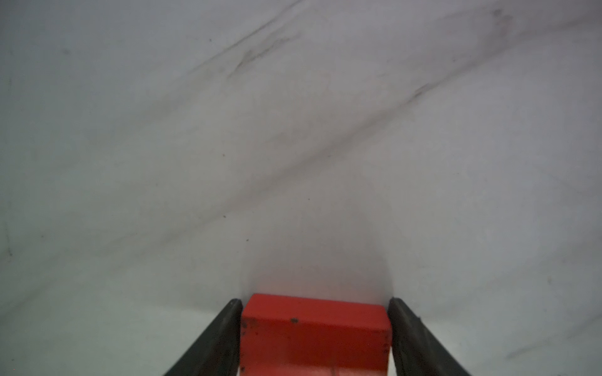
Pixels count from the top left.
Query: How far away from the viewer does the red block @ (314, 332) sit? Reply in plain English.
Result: Close to 79 mm.
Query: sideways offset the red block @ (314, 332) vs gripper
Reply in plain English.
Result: 1 mm to the right to line up with the red block @ (314, 332).
